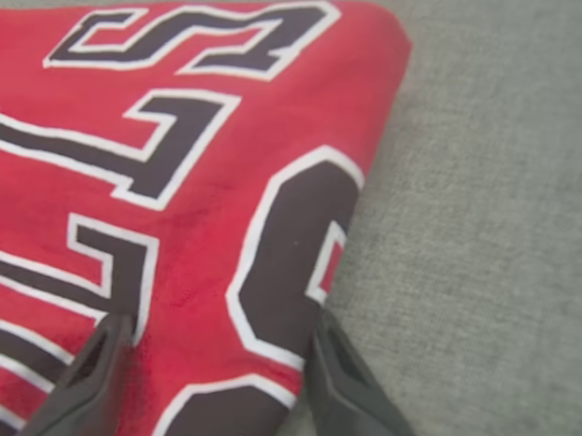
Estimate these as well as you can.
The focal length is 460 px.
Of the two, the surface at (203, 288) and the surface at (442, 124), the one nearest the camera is the surface at (203, 288).
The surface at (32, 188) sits nine centimetres from the camera.
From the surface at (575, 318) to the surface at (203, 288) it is seven centimetres.
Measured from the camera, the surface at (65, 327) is nine centimetres away.
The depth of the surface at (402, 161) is eleven centimetres.
